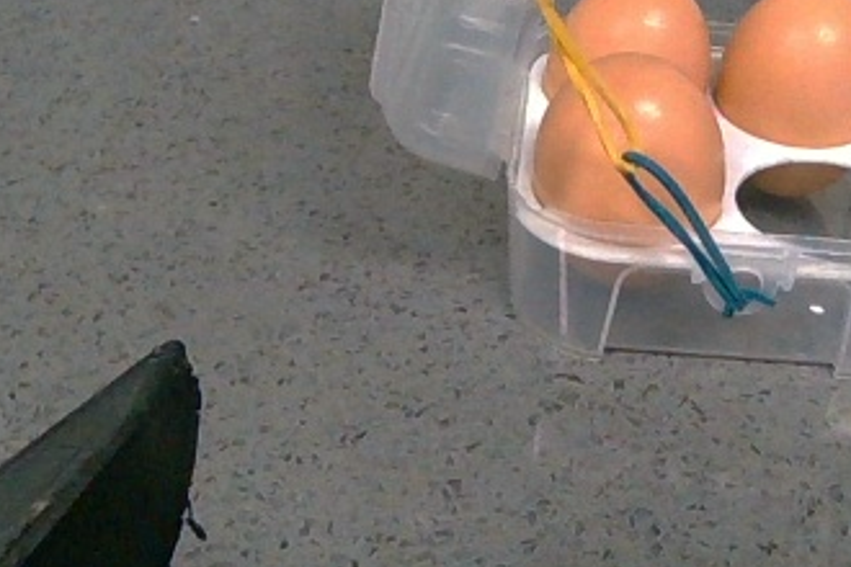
[INFO] the box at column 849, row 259 distance from viewpoint: 21cm
[INFO] finger-to-egg at column 573, row 176 gap: 12cm
[INFO] the box horizontal side vs hand: Right
